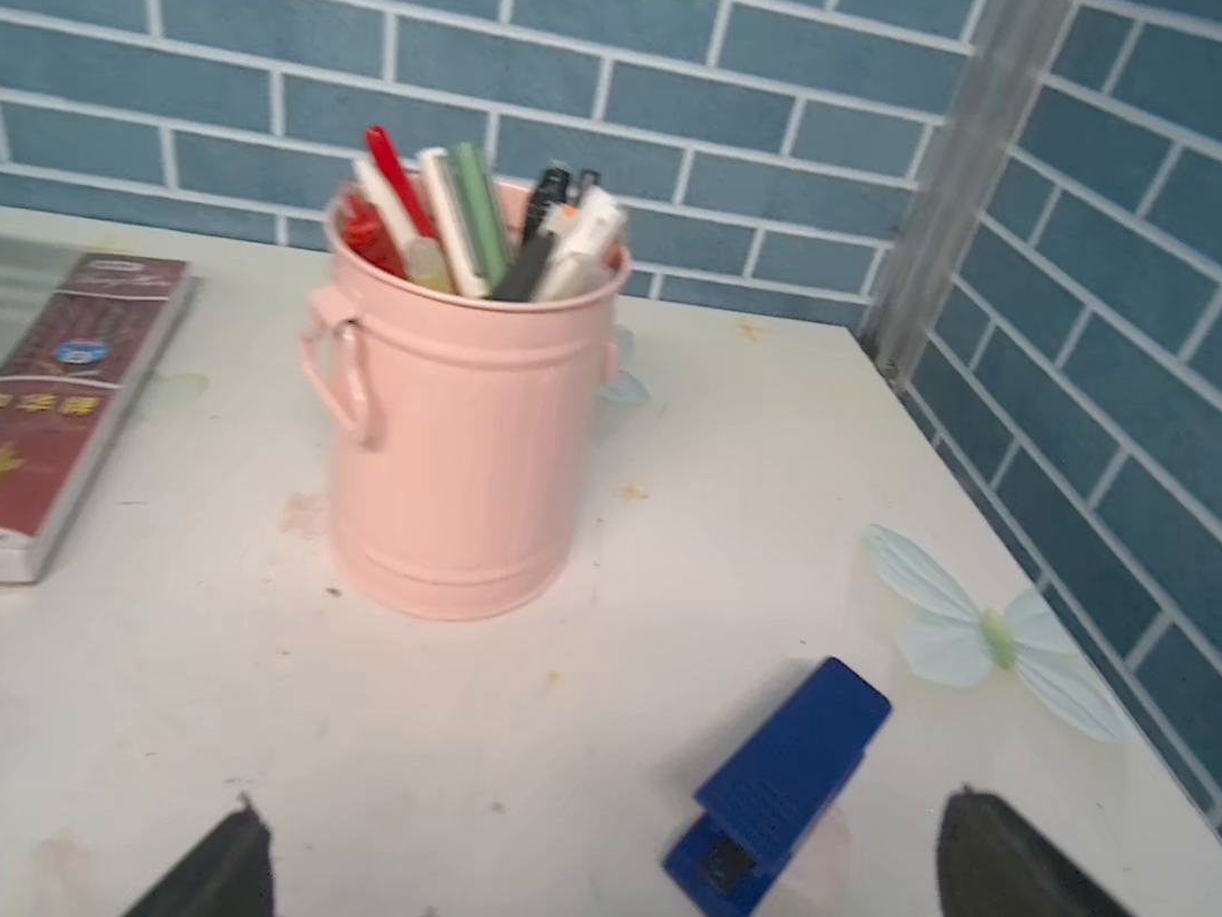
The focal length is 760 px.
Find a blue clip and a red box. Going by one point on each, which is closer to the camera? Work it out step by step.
Blue clip: pixel (784, 785), depth ≈ 20.9 cm
Red box: pixel (27, 425), depth ≈ 27.6 cm
Compare the depths: 20.9 < 27.6
Closer: blue clip
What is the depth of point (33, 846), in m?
0.19
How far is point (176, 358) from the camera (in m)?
0.35
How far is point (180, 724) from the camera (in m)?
0.22
